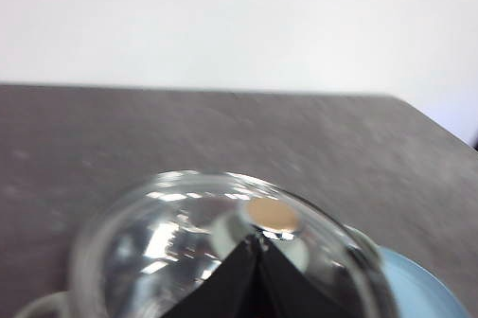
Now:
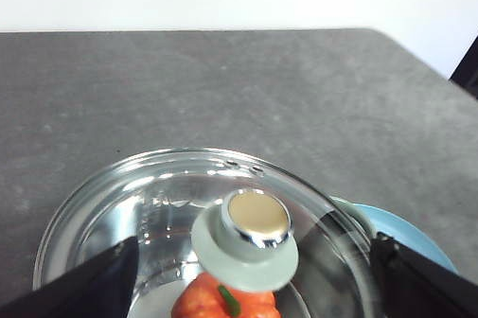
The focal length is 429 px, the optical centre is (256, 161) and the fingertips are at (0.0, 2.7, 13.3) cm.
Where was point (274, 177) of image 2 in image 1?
[289, 199]
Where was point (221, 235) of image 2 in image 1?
[239, 232]
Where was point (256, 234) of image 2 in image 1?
[269, 229]
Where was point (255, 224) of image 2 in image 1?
[269, 222]
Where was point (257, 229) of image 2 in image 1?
[271, 226]
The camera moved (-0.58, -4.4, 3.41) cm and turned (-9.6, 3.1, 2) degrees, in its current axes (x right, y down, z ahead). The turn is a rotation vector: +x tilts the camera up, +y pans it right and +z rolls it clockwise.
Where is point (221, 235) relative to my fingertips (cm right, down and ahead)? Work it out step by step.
Same point in image 1: (239, 232)
Lens distortion: small
With the camera's turn undone = (239, 232) rotated by (9.6, -3.1, -2) degrees = (217, 161)
Parallax in y = 161 - 235 = -74 px
Pixels from centre = 161 - 161 = 0 px
Depth = (focal length × move down - pixels from centre × move ahead) / parallax = (429 × (-4.4) - 0 × 3.41) / (-74) = (-1887.6 - 0) / (-74) = -1887.6 / (-74) = 25.5 cm
Right of the camera = (x - centre x) × depth / focal length = (221 - 256) × 25.5 / 429 = -2.1 cm
Down from the camera = (y - centre y) × depth / focal length = (235 - 161) × 25.5 / 429 = 4.4 cm
From the fingertips = (right, down, depth) - fingertips = (-2.1, 4.4, 25.5) - (0.0, 2.7, 13.3) = (-2.1, 1.7, 12.2) cm
Between the fingers? no
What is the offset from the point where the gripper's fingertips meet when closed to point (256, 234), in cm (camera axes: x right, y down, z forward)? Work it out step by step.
Same point in image 1: (269, 229)
Lens distortion: small
With the camera's turn undone = (269, 229) rotated by (9.6, -3.1, -2) degrees = (247, 156)
Parallax in y = 156 - 234 = -78 px
Pixels from centre = 156 - 161 = -5 px
Depth = (focal length × move down - pixels from centre × move ahead) / parallax = (429 × (-4.4) - (-5) × 3.41) / (-78) = (-1887.6 - (-17.05)) / (-78) = -1870.55 / (-78) = 24.0 cm
Right of the camera = (x - centre x) × depth / focal length = (256 - 256) × 24.0 / 429 = 0.0 cm
Down from the camera = (y - centre y) × depth / focal length = (234 - 161) × 24.0 / 429 = 4.1 cm
From the fingertips = (right, down, depth) - fingertips = (0.0, 4.1, 24.0) - (0.0, 2.7, 13.3) = (0.0, 1.4, 10.7) cm
Between the fingers? no
